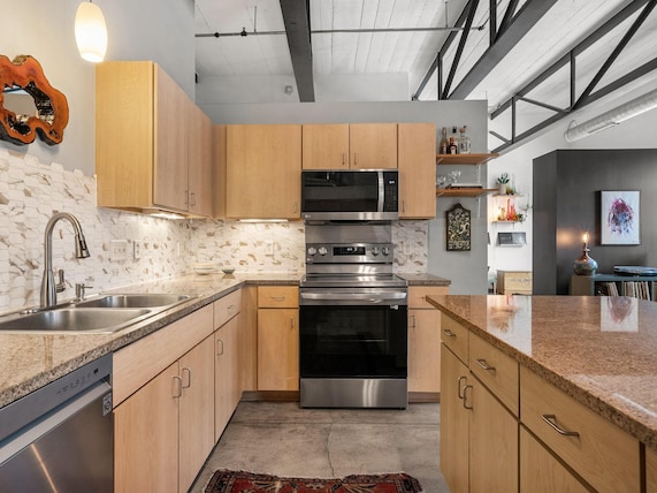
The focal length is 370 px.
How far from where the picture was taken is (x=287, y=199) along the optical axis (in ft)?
10.2

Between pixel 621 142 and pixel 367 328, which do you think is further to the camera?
pixel 621 142

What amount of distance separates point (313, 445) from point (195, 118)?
7.53ft

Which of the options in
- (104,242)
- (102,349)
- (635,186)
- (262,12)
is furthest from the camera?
(635,186)

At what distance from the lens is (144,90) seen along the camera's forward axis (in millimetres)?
1983

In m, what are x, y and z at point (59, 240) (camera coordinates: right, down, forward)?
(-1.26, -0.03, 1.74)

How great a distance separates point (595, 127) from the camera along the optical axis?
5158 millimetres

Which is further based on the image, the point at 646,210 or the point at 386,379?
the point at 646,210

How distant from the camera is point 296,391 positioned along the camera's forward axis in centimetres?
287

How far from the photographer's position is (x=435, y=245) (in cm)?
345

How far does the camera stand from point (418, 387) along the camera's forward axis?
113 inches

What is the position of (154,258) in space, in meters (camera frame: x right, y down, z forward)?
(-1.26, 0.09, 2.69)

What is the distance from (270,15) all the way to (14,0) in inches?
89.7

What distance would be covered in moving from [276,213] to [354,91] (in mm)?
2347

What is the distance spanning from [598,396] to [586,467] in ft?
0.60

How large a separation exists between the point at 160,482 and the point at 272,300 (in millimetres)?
1547

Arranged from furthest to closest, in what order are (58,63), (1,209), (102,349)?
(58,63) > (1,209) > (102,349)

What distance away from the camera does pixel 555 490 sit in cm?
84

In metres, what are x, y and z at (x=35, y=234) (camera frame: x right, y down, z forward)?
(-1.26, -0.05, 1.59)

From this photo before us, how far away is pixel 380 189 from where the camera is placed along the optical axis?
118 inches

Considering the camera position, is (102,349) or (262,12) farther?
(262,12)

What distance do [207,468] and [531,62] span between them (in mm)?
5379

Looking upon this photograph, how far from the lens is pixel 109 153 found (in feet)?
6.53
